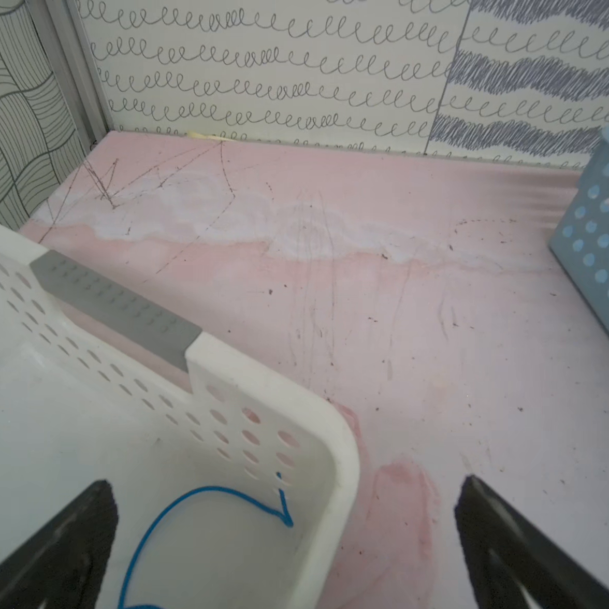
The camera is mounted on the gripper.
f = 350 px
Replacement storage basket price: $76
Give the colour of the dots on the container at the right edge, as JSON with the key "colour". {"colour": "light blue"}
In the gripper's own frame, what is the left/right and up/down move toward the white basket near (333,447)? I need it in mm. 14 to the right, then 5 up
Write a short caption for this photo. Plastic baskets on a worn pink surface
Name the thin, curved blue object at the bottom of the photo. A blue cord or wire
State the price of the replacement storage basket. $76
